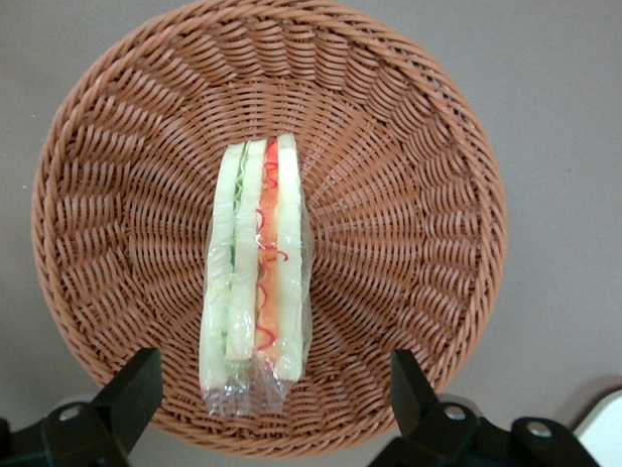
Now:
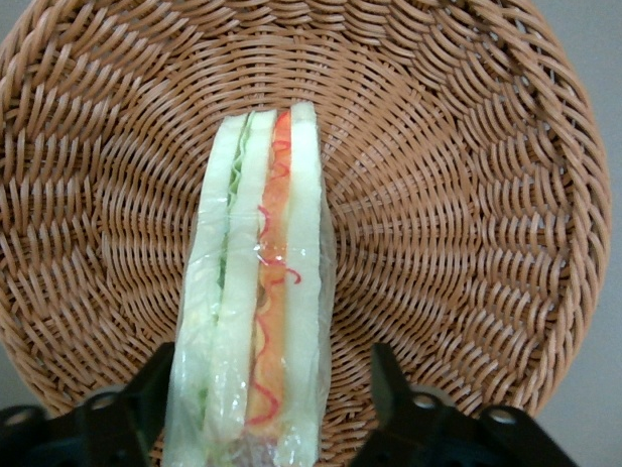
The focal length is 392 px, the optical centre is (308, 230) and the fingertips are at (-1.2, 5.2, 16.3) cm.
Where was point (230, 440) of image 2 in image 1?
[246, 358]
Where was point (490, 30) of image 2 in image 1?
[414, 84]
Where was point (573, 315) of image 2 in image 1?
[485, 282]
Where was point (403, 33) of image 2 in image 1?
[357, 83]
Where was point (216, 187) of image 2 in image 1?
[225, 196]
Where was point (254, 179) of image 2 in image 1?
[252, 190]
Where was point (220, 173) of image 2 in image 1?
[227, 187]
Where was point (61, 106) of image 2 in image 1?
[104, 139]
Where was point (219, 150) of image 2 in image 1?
[225, 170]
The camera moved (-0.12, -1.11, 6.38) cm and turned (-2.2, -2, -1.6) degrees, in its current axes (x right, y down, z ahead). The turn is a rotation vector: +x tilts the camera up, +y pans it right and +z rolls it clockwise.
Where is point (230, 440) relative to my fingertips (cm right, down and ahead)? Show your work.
Match in image 1: (246, 358)
Lens distortion: small
With the camera's turn undone = (246, 358) rotated by (2.2, 2, 1.6) degrees = (257, 339)
Disparity in y = 339 - 440 = -101 px
Pixels from centre = 339 - 230 = 109 px
Depth = (focal length * move down - pixels from centre * move ahead) / disparity = (392 * (-1.11) - 109 * 6.38) / (-101) = (-435.12 - 695.42) / (-101) = -1130.54 / (-101) = 11.2 cm
Right of the camera = (x - centre x) * depth / focal length = (230 - 308) * 11.2 / 392 = -2.2 cm
Down from the camera = (y - centre y) * depth / focal length = (440 - 230) * 11.2 / 392 = 6.0 cm
Offset = (right, down, depth) - fingertips = (-2.2, 6.0, 11.2) - (-1.2, 5.2, 16.3) = (-1.0, 0.8, -5.1) cm
Would closing now pinch that exact spot? no
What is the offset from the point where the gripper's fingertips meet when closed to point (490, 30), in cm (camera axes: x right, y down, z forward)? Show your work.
Match in image 1: (414, 84)
Lens distortion: small
With the camera's turn undone = (414, 84) rotated by (2.2, 2, 1.6) degrees = (435, 68)
Disparity in x = 435 - 490 = -55 px
Pixels from centre = 435 - 308 = 127 px
Depth = (focal length * move right - pixels from centre * move ahead) / disparity = (392 * (-0.12) - 127 * 6.38) / (-55) = (-47.04 - 810.26) / (-55) = -857.3 / (-55) = 15.6 cm
Right of the camera = (x - centre x) * depth / focal length = (490 - 308) * 15.6 / 392 = 7.2 cm
Down from the camera = (y - centre y) * depth / focal length = (30 - 230) * 15.6 / 392 = -8.0 cm
Offset = (right, down, depth) - fingertips = (7.2, -8.0, 15.6) - (-1.2, 5.2, 16.3) = (8.4, -13.2, -0.7) cm
Would closing now pinch that exact spot? no
